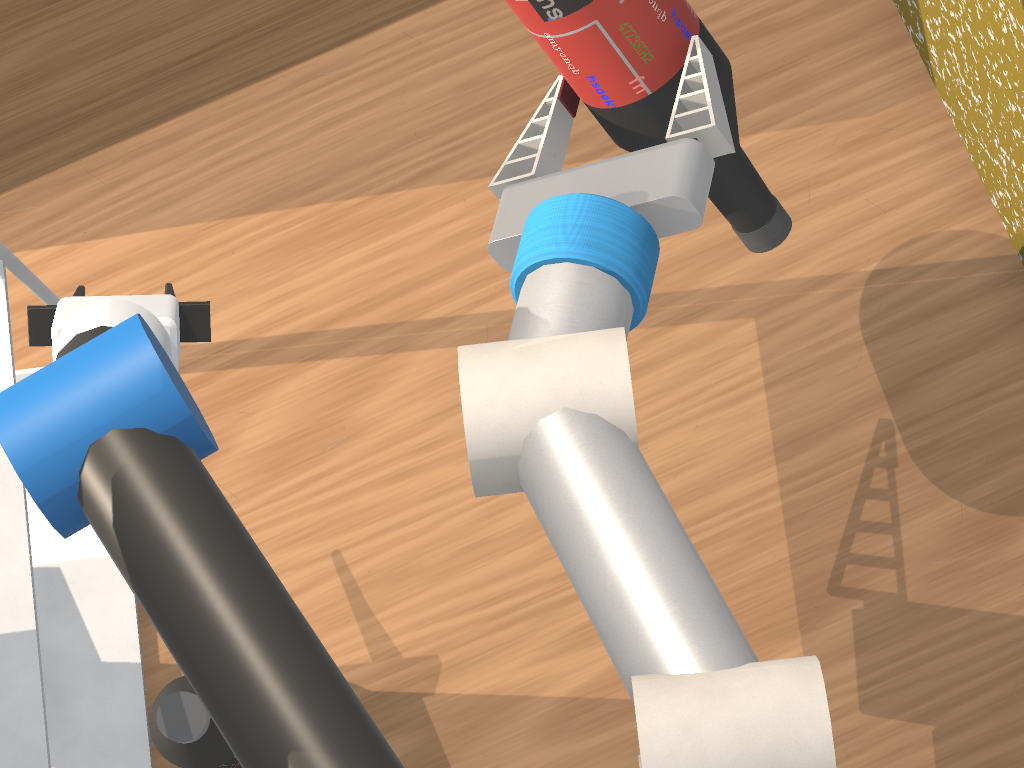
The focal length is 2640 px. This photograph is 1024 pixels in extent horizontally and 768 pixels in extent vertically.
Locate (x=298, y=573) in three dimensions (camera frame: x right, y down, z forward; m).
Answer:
(-0.141, 0.125, 1.741)

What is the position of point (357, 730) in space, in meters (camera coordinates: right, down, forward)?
(-0.067, 0.149, 1.137)

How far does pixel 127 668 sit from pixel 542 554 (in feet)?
0.925

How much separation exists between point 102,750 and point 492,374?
601 mm

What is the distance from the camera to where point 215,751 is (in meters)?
1.592

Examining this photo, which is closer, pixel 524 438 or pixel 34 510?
pixel 524 438

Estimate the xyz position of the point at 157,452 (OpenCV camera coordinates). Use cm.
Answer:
(-16.3, 3.2, 121.6)

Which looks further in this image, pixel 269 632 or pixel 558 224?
pixel 558 224

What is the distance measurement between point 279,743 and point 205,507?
0.416ft

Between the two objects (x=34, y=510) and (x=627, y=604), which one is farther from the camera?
(x=34, y=510)

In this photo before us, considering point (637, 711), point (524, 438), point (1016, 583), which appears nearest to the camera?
point (637, 711)

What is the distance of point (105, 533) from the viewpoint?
121.3 cm

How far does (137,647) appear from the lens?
1.731m

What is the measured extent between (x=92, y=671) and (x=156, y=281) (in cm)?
26.5

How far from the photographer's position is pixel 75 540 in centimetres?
174.6

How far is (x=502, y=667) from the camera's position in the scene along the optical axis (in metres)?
1.723

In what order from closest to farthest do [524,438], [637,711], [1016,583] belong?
[637,711], [524,438], [1016,583]

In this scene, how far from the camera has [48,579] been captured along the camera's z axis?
1742 millimetres

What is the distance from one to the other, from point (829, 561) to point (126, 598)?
46.2 centimetres

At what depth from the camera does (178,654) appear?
1178 millimetres

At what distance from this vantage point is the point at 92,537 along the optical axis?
174.6 centimetres

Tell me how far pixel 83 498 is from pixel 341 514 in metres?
0.530

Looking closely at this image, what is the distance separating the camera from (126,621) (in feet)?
5.691
